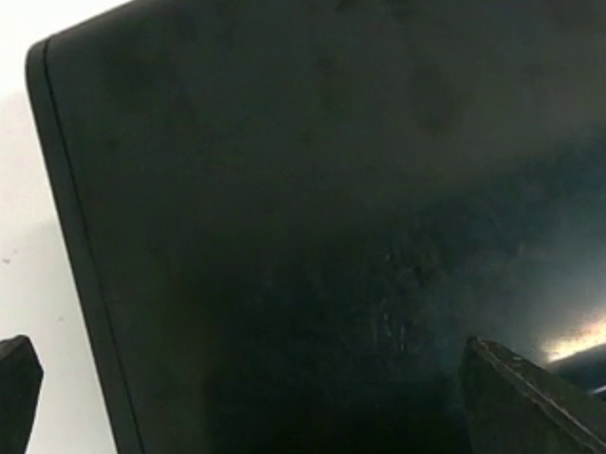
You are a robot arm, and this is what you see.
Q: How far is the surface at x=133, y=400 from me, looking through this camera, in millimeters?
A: The surface at x=133, y=400 is at a depth of 211 mm.
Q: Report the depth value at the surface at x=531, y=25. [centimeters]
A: The estimated depth of the surface at x=531, y=25 from the camera is 21.4 cm.
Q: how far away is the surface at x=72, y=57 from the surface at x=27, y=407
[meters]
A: The actual distance between the surface at x=27, y=407 and the surface at x=72, y=57 is close to 0.137 m.
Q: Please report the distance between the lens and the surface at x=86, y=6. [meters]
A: In this image, the depth of the surface at x=86, y=6 is roughly 0.463 m.
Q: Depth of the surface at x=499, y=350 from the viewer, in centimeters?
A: The camera sees the surface at x=499, y=350 at a depth of 13.5 cm.
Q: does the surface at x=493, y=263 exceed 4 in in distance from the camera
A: Yep
